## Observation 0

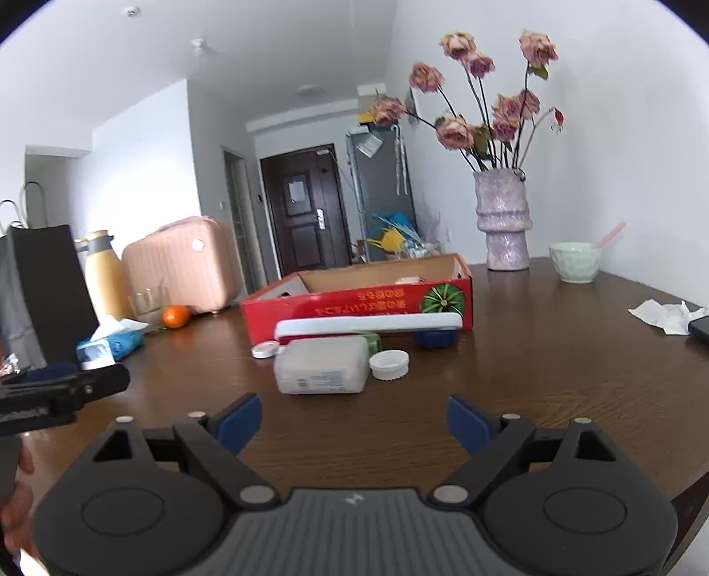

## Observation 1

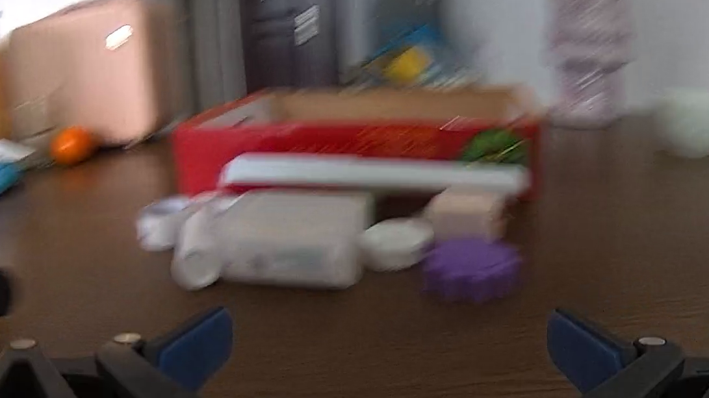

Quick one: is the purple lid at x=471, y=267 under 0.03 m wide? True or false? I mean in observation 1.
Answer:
false
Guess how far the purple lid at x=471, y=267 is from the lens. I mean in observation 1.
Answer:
0.261 m.
